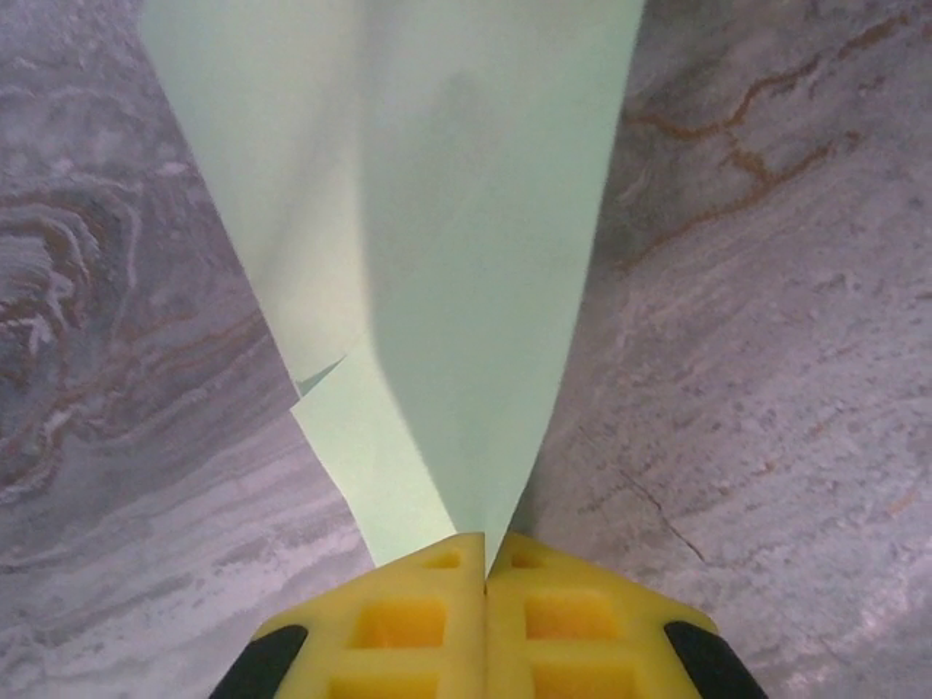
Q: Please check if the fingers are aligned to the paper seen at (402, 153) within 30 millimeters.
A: no
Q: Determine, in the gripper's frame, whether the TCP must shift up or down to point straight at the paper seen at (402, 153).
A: up
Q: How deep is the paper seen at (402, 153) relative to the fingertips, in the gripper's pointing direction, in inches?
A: about 2.3 inches
